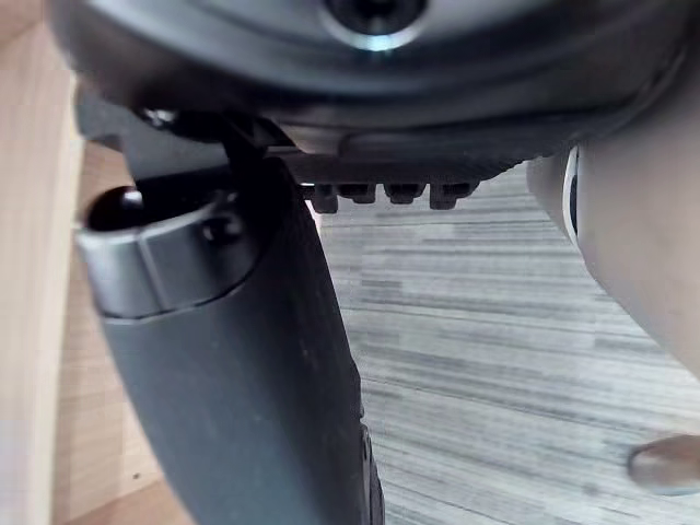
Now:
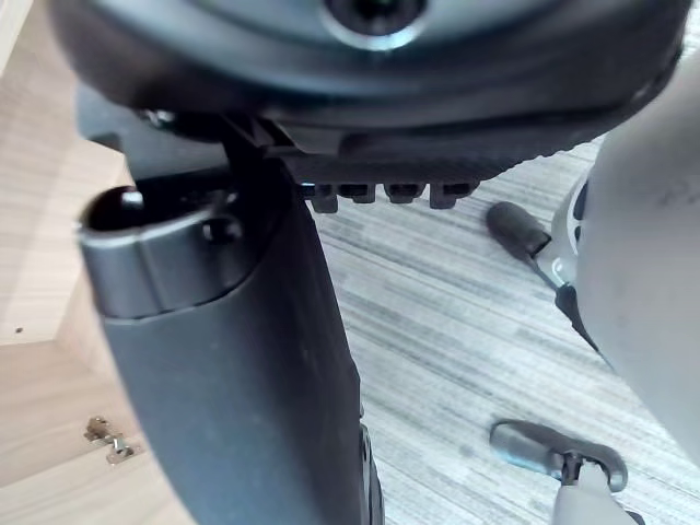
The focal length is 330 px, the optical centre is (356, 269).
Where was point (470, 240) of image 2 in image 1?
[506, 263]
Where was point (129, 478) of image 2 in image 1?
out of view
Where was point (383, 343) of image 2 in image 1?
[459, 394]
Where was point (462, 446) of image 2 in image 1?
[584, 486]
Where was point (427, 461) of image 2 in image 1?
[551, 511]
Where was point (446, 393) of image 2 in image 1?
[545, 430]
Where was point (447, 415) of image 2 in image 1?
[555, 454]
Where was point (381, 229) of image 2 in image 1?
[416, 282]
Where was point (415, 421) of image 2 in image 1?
[522, 470]
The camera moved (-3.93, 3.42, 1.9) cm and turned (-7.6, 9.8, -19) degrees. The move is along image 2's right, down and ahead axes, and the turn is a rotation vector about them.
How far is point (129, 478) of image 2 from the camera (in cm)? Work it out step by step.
Match in image 1: out of view, so can't triangulate
Depth ≈ 49.3 cm
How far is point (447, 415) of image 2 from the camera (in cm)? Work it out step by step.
Match in image 1: (555, 454)
Lens distortion: small
With the camera's turn undone = (555, 454) rotated by (7.6, -9.8, 19) degrees = (422, 429)
Disparity in x = 422 − 447 = -25 px
Pixels from centre = 422 − 356 = 66 px
Depth = (focal length × move right − pixels from centre × move ahead) ÷ disparity = (330 × (-3.93) − 66 × 1.9) ÷ (-25) = (-1296.9 − 125.4) ÷ (-25) = -1422.3 ÷ (-25) = 56.9 cm
